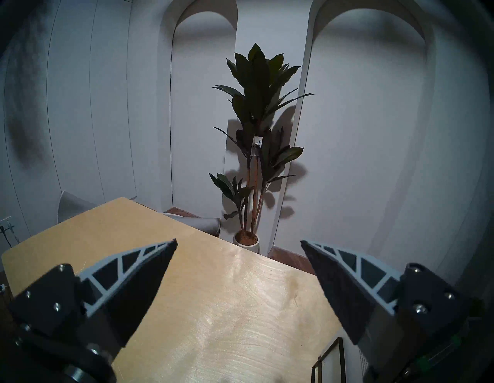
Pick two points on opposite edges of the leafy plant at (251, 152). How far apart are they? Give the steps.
Real span ≈ 112.8 cm
Edge pixels: (240, 226), (267, 59)
Span in pixels = √((267 − 240)² + (226 − 59)²) = 169 px
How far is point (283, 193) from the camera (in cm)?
157.4
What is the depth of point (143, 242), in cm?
61.1
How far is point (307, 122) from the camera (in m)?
1.351
